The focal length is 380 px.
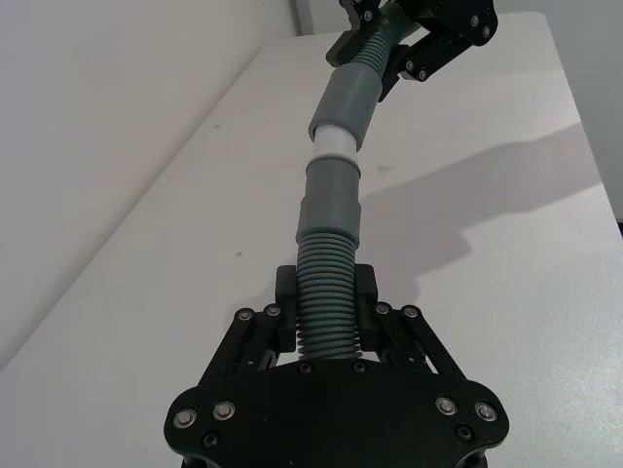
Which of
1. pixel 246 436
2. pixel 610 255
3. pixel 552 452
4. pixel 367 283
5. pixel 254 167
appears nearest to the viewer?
pixel 246 436

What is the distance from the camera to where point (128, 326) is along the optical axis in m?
0.361

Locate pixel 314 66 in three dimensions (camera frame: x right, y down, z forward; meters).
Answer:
(0.008, -0.304, 0.688)

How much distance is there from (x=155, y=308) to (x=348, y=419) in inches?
12.25

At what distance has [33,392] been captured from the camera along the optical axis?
32.8cm

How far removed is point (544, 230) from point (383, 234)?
148 mm

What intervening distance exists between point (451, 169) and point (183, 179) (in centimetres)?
33.8

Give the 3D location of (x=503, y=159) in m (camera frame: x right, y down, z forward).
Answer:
(0.217, -0.085, 0.428)

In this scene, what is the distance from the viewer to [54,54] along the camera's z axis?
0.373 metres

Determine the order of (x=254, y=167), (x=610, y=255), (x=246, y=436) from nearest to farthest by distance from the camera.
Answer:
(x=246, y=436), (x=610, y=255), (x=254, y=167)

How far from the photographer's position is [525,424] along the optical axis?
0.248 meters

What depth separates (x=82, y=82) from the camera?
1.344 feet

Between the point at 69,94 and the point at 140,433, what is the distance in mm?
340

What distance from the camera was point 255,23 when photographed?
76.1 cm

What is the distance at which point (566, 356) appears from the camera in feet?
0.894

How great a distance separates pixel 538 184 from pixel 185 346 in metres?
0.381

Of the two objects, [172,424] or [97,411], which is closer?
[172,424]

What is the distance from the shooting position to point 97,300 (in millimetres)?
388

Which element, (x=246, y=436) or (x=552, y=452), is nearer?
(x=246, y=436)

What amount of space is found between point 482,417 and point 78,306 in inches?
15.81

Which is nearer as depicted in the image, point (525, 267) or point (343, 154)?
point (343, 154)

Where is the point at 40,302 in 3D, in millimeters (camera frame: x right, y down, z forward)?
(-281, 70, 395)

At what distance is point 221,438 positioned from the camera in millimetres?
99
